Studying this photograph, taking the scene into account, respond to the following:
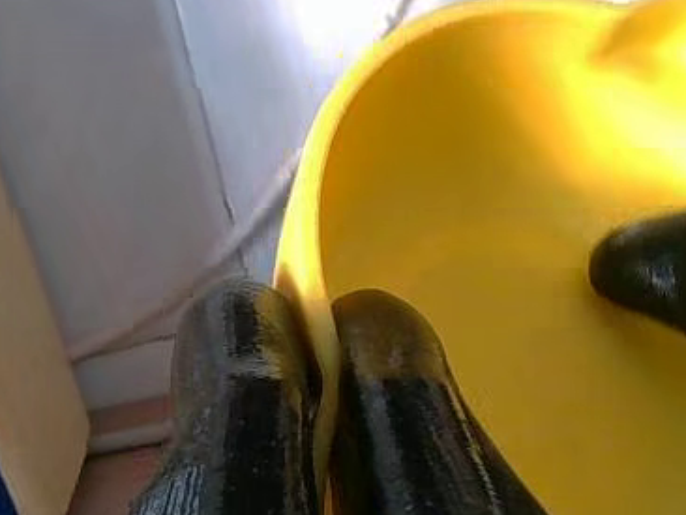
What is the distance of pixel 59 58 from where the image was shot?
16.17 inches

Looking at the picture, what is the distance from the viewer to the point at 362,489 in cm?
6.8

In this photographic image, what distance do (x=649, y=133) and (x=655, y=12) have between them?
0.027 meters

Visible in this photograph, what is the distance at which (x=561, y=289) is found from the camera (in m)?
0.165

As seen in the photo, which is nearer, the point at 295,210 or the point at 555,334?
the point at 295,210

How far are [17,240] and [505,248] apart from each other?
0.283 m

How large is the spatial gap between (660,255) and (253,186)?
0.308 meters

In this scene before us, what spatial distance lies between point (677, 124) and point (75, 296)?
354 millimetres

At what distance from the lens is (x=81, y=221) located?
0.428m

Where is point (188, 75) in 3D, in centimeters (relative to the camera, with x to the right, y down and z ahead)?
(-8.7, -10.2, 42.3)

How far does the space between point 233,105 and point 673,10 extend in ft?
0.993

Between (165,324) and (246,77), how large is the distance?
153 millimetres

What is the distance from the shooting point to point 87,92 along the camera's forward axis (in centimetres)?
41.6

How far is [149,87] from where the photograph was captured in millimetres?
421

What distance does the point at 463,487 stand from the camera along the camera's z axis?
65 mm

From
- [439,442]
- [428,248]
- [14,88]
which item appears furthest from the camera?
[14,88]

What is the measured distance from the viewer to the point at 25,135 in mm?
414

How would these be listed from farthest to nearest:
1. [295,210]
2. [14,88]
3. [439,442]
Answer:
[14,88]
[295,210]
[439,442]

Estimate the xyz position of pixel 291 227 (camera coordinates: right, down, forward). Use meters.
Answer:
(-0.007, -0.004, 0.101)

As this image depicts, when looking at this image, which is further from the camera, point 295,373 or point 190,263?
point 190,263

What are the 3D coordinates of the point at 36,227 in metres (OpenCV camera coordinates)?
(-0.178, -0.018, 0.425)

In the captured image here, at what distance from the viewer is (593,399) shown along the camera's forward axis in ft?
0.514

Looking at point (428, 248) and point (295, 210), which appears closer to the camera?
point (295, 210)
